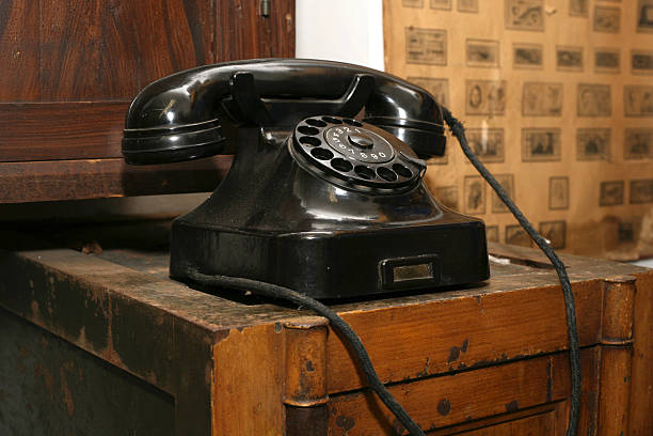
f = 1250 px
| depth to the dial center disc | 88 cm. |
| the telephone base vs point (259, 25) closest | The telephone base. |
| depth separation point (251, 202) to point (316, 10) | 34 cm. |
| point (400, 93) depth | 98 cm. |
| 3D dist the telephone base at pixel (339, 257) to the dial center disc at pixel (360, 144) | 11 cm. |
